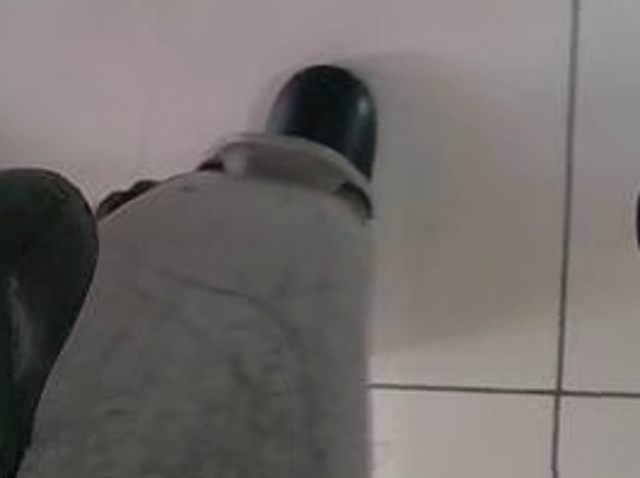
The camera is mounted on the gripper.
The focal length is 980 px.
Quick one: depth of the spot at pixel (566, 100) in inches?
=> Approximately 24.0 inches.
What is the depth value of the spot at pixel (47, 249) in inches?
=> Estimated at 3.6 inches.
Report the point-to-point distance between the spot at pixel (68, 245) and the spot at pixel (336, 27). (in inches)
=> I get 20.8 inches.
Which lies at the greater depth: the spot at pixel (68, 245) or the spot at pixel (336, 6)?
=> The spot at pixel (336, 6) is deeper.
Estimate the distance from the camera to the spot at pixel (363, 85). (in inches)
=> Close to 24.1 inches.
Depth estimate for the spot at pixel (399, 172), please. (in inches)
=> I'd estimate 24.3 inches.
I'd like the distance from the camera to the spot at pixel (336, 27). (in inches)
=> Close to 23.9 inches.
